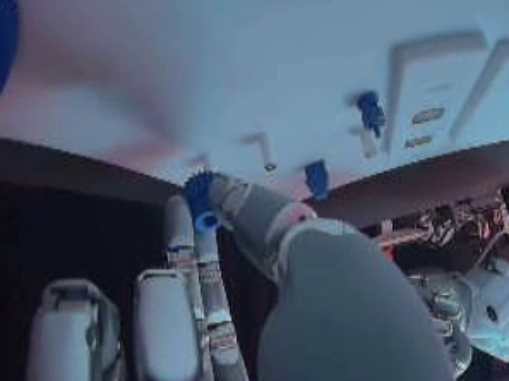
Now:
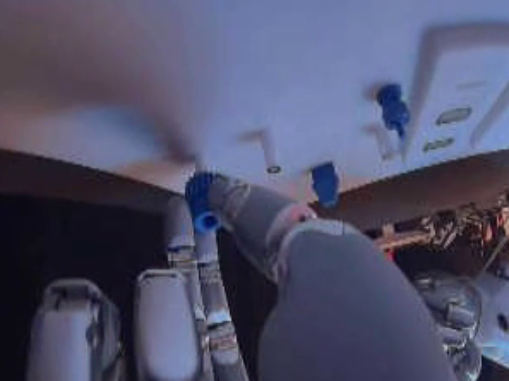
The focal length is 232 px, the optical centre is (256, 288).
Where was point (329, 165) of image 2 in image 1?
[320, 163]
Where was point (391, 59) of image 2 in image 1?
[365, 71]
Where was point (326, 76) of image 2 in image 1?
[311, 88]
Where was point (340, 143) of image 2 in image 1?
[327, 143]
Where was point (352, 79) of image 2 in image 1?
[333, 90]
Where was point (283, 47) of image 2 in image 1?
[275, 67]
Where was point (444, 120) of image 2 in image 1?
[419, 120]
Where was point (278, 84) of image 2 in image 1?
[271, 96]
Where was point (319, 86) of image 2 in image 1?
[306, 97]
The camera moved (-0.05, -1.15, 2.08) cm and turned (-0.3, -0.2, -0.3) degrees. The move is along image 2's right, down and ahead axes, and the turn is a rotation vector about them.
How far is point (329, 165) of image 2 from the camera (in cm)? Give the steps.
Same point in image 1: (320, 163)
Lens distortion: too large to triangulate
Depth by eye ≈ 15.9 cm
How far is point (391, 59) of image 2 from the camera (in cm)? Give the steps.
Same point in image 1: (365, 71)
Lens distortion: too large to triangulate
Depth by eye ≈ 6.9 cm
